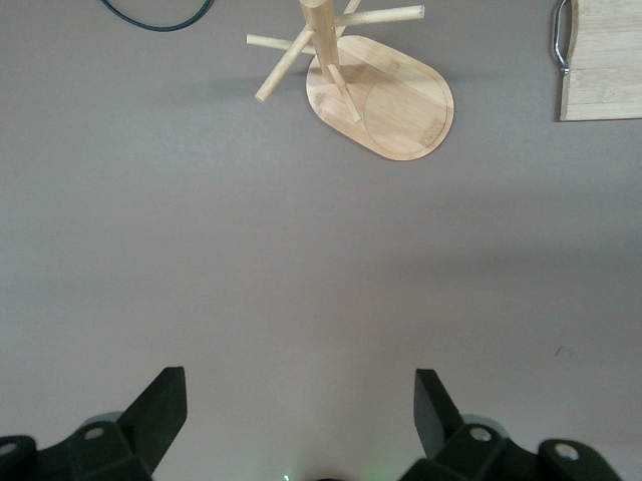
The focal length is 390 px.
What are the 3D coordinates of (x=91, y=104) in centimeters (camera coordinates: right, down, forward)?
(-35.4, -21.4, 58.6)

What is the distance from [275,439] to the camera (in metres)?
0.69

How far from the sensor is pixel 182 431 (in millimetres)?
698

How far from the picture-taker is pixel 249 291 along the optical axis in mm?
633

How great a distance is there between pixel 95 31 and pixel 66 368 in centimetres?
55.8

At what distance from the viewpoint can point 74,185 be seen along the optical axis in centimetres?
61.3

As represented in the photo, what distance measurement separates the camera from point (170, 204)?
0.61 meters

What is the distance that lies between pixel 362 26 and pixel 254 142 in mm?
225

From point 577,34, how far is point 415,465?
628 mm

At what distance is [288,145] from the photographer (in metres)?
0.58

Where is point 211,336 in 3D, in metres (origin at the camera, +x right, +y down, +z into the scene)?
(-0.190, 0.154, 0.654)

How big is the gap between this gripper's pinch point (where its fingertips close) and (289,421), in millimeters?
575

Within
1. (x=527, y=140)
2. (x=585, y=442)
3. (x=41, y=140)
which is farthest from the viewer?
(x=585, y=442)

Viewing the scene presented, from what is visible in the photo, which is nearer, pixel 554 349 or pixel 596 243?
pixel 596 243

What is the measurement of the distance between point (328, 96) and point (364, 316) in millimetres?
342

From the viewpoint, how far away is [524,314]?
61.4 centimetres

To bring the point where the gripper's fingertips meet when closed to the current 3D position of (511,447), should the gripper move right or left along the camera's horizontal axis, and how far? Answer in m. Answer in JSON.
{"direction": "right", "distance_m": 0.061}

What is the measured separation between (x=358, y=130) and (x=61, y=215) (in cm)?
49.3

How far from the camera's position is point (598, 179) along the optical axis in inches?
22.32

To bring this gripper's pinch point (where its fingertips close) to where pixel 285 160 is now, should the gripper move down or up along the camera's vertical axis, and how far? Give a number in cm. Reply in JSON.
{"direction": "up", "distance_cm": 18.9}

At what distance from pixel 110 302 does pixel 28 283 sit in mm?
144

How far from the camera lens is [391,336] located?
2.086 feet

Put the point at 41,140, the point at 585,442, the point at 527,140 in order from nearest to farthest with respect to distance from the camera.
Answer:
the point at 527,140
the point at 41,140
the point at 585,442

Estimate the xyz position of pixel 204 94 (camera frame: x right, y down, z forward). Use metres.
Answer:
(-0.179, -0.224, 0.575)

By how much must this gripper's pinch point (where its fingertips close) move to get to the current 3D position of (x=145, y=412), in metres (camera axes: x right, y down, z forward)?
(-0.044, -0.011, -0.046)

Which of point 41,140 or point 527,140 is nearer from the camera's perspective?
point 527,140

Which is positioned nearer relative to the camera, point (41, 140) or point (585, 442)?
point (41, 140)
